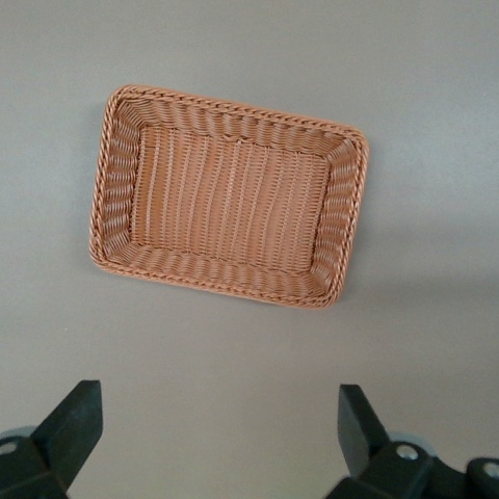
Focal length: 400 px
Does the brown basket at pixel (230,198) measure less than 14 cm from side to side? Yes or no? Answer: no
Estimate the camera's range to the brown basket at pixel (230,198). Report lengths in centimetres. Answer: 58 cm
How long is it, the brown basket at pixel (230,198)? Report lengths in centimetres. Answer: 34 cm
